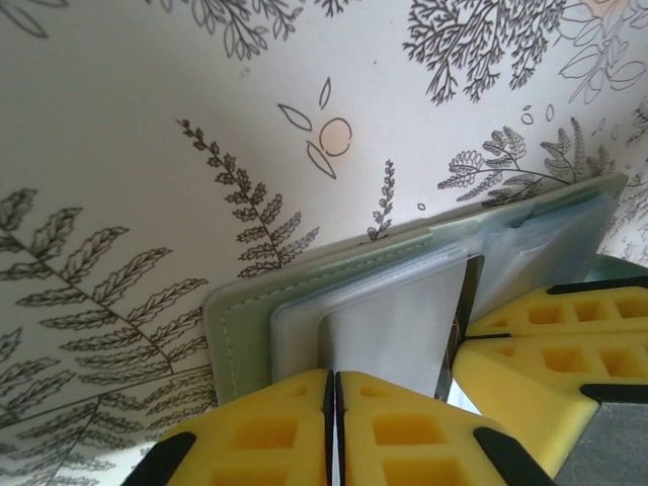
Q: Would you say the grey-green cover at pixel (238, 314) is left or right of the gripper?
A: It's left for the grey-green cover at pixel (238, 314).
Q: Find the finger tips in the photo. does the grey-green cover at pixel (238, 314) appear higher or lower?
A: The grey-green cover at pixel (238, 314) is higher in the photo.
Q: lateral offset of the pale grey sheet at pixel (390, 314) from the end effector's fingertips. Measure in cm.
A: Best guess: 1.4 cm to the right.
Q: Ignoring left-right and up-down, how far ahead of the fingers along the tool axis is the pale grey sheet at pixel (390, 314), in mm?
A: Still 15 mm.
